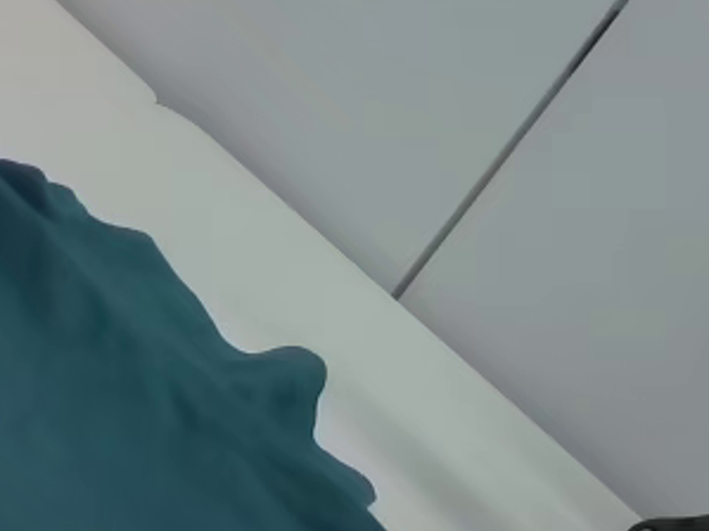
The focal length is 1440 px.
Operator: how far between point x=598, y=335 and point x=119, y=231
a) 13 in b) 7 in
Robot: a) 13 in
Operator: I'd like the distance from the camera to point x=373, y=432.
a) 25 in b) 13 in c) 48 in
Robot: a) 25 in
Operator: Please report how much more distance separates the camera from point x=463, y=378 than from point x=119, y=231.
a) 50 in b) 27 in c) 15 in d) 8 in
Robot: d) 8 in
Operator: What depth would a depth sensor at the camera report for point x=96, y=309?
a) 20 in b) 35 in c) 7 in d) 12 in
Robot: a) 20 in
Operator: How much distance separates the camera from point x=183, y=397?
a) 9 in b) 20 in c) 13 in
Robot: b) 20 in
